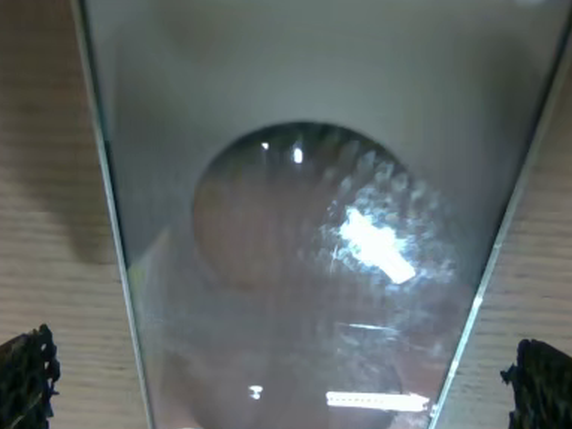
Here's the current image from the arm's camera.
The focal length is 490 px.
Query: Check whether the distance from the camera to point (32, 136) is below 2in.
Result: No.
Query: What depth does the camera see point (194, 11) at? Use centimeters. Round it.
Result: 8cm.
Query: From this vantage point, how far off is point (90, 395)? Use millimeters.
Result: 145mm.
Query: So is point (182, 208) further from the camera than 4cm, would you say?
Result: Yes.
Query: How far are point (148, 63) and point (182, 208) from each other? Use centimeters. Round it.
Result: 3cm.
